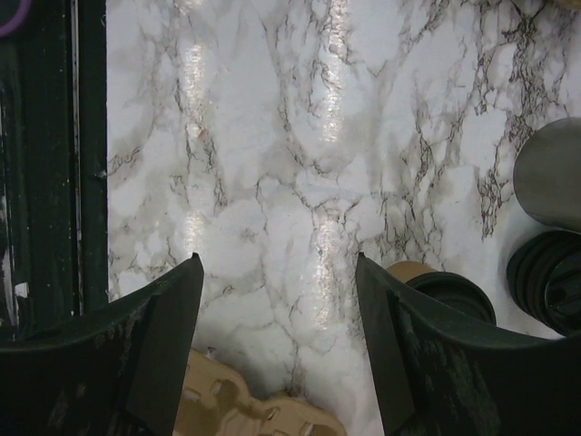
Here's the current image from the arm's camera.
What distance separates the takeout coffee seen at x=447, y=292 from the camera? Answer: 258 mm
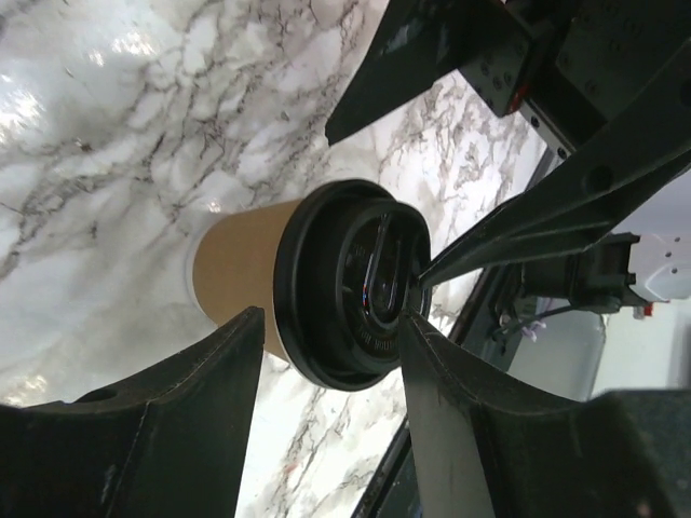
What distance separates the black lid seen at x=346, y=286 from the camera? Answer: 151 mm
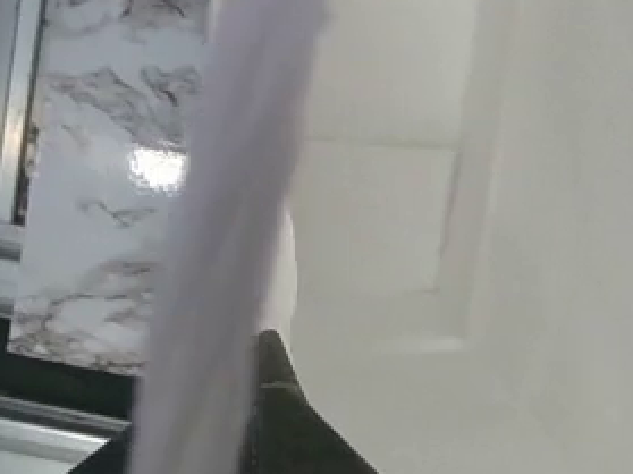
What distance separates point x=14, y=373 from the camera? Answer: 442 mm
